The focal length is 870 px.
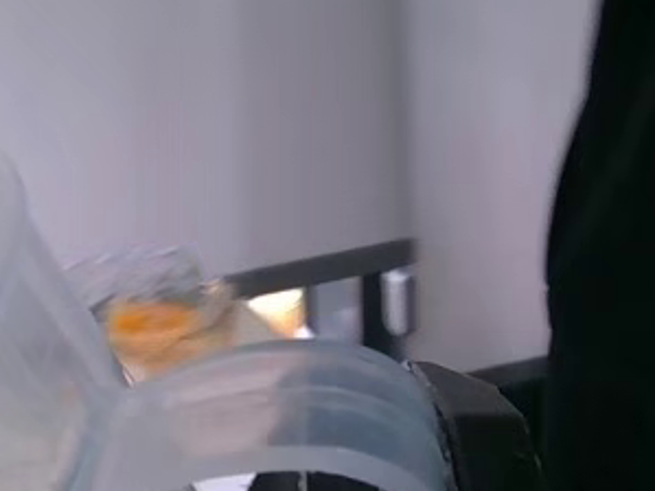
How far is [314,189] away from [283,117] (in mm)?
83

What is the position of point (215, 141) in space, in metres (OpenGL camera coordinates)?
(-0.109, 0.100, -0.859)

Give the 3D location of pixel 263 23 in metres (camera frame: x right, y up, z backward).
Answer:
(-0.062, 0.211, -0.856)

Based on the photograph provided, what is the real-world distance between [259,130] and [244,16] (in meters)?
0.107

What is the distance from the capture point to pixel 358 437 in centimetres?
7.0

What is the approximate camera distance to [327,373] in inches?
3.03

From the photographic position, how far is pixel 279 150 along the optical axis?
0.887 m

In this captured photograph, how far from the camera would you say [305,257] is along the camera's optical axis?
0.935 m

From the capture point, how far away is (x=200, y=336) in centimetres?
58.4

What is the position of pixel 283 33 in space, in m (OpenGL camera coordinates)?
(-0.043, 0.202, -0.865)

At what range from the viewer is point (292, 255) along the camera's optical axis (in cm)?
92.5

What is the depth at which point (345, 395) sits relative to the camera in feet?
0.245

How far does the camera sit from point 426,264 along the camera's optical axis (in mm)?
982

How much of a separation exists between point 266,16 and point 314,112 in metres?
0.104

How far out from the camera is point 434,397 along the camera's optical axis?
3.17 inches

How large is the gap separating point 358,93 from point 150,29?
0.718 ft
